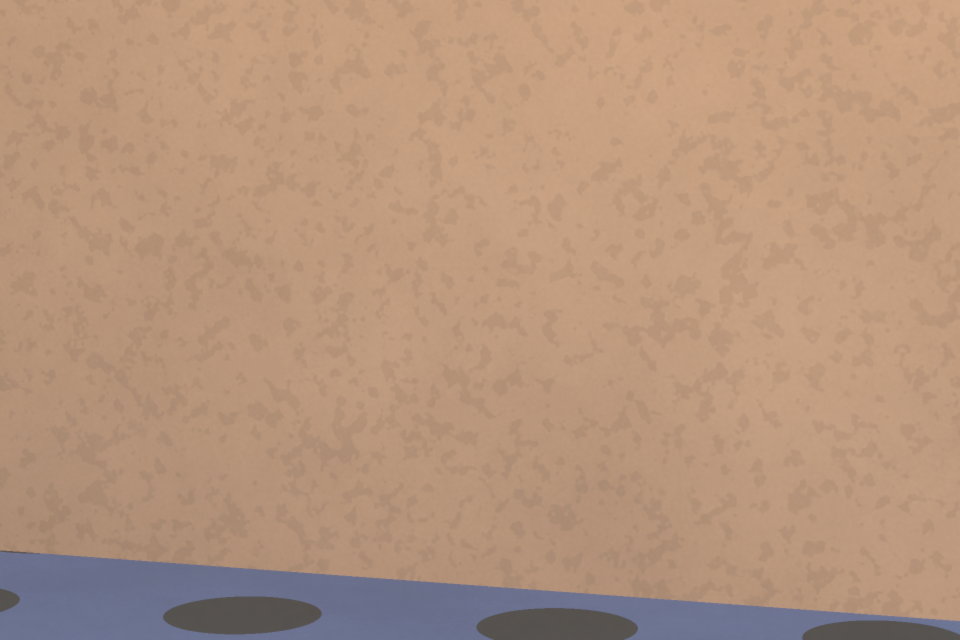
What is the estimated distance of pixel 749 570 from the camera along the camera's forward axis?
42.7cm

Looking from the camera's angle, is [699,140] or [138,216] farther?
[138,216]

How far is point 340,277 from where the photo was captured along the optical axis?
0.445 m

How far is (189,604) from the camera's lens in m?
0.428

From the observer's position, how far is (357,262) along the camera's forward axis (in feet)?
1.455

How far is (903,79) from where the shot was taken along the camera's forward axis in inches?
16.10

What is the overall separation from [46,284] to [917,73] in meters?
0.174

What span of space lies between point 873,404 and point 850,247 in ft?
0.092

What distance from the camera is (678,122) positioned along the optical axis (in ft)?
1.384

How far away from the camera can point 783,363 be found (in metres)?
0.421

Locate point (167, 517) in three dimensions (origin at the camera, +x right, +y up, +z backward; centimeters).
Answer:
(-6.1, -3.9, -46.1)

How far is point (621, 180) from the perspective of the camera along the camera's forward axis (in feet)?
1.398

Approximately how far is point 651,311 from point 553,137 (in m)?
0.036

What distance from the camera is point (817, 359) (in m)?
0.419

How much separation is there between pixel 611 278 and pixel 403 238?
0.040 metres

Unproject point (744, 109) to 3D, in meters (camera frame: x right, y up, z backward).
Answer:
(0.047, 0.037, -0.418)

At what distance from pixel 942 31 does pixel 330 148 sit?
11.5 cm

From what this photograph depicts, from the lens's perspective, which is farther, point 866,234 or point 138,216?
point 138,216

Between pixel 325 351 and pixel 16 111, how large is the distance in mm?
78

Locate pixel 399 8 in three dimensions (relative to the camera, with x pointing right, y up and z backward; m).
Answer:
(-0.015, 0.057, -0.435)
